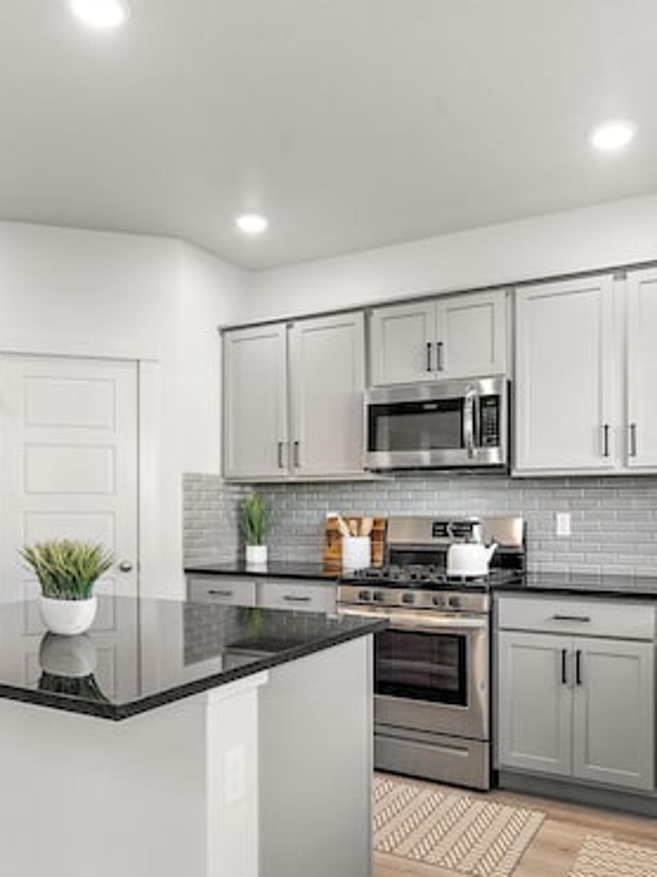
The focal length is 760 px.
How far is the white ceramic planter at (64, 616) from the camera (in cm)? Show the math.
Edge pixels: (41, 616), (96, 615)
Real size: about 14.9 cm
Apparent size = sqrt((96 - 41)^2 + (616 - 615)^2) = 55 px
Distance from the camera = focal length * real size / apparent size = 760 * 14.9 / 55 = 205.9 cm
